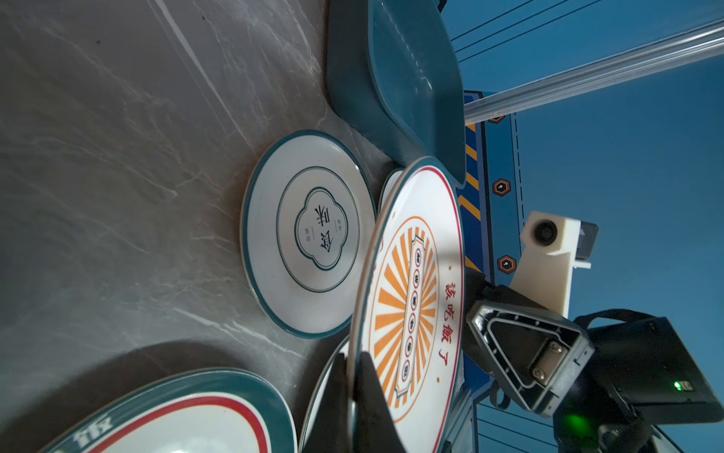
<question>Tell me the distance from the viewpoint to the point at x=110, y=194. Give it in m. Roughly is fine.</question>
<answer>Roughly 0.14 m</answer>
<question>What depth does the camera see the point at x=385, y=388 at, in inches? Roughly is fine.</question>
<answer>Roughly 5 in</answer>
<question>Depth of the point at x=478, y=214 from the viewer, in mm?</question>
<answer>Roughly 730 mm</answer>
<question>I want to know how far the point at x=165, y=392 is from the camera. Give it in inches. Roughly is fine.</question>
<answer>Roughly 5 in</answer>
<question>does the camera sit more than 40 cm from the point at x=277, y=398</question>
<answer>Nope</answer>
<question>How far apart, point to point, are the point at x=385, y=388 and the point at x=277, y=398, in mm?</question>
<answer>Roughly 104 mm</answer>
